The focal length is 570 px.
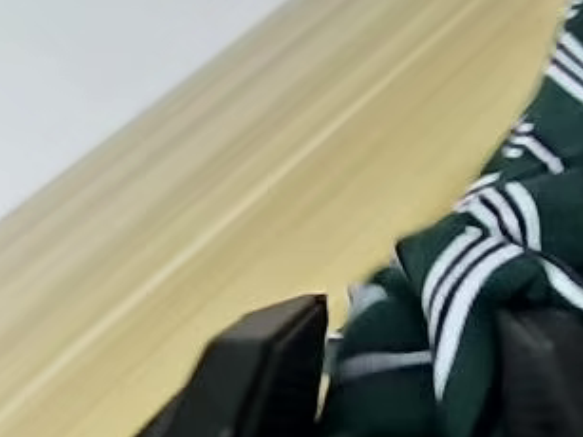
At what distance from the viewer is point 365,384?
85mm

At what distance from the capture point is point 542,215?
0.298 ft

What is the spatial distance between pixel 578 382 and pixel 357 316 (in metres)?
0.044

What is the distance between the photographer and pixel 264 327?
77 mm

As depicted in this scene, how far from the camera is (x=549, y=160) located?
5.22 inches

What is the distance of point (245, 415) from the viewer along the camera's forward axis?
2.47 inches

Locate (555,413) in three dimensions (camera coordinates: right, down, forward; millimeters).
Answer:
(28, 21, 57)

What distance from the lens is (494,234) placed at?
3.54 inches

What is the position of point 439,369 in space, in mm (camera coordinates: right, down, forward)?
(21, 22, 79)

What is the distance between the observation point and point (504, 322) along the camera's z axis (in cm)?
7.4

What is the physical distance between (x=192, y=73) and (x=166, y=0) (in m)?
0.066

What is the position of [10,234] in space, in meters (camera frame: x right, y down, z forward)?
(-0.234, 0.015, 0.545)

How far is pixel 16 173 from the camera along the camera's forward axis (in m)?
0.543

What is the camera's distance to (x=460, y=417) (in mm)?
75
